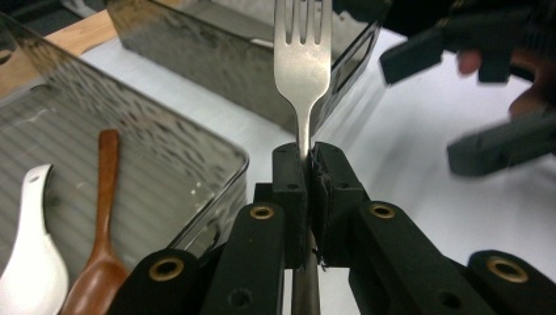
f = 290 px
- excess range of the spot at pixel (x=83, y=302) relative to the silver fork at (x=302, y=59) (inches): 2
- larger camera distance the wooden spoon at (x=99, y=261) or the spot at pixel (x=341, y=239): wooden spoon at (x=99, y=261)
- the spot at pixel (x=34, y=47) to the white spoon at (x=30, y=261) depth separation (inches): 2
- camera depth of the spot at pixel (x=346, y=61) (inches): 9
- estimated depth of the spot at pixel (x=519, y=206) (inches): 9
